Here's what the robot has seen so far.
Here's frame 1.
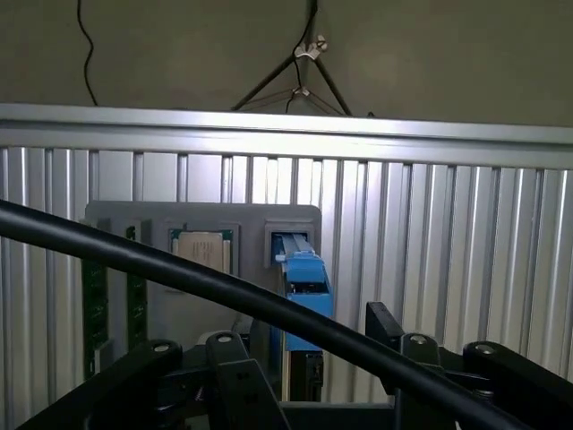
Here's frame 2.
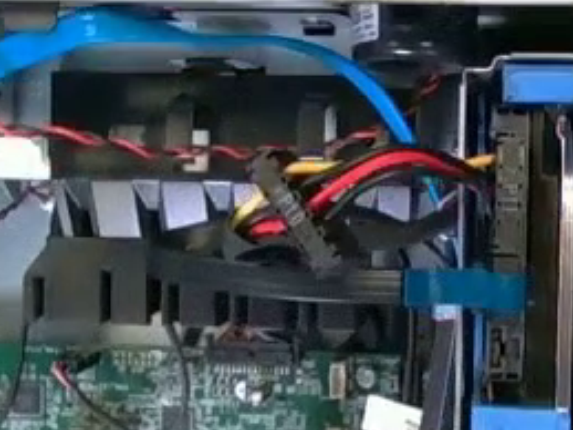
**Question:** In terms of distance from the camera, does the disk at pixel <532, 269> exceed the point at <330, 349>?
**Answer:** nope

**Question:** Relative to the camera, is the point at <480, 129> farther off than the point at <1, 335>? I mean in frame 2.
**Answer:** nope

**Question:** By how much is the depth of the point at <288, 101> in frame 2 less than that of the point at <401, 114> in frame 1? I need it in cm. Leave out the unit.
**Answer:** 91.0

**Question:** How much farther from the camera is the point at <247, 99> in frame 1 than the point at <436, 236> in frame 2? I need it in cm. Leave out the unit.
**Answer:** 82.6

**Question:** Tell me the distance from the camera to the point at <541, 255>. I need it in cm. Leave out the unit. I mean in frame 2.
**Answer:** 18.6

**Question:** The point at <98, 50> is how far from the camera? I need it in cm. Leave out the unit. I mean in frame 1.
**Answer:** 111.1

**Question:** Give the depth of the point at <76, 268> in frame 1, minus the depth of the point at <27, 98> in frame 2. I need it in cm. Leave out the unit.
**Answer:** 5.3

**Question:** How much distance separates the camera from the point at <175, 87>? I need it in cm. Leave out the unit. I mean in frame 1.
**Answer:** 111.7

